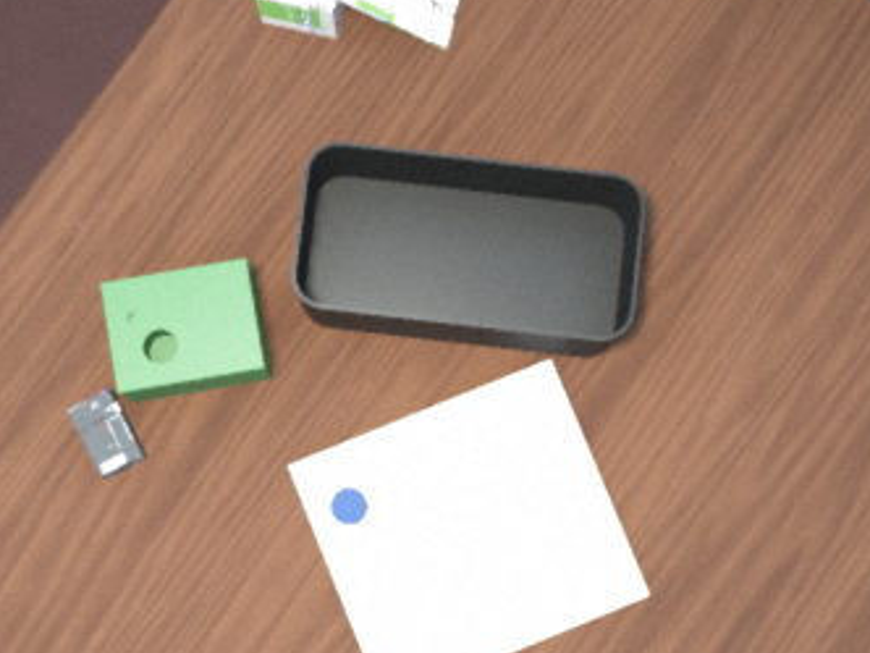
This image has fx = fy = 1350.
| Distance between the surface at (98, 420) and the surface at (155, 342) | 68 mm |
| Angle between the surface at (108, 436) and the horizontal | 0 degrees |
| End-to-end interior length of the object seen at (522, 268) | 220 mm |
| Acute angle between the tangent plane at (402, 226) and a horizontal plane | 0 degrees |
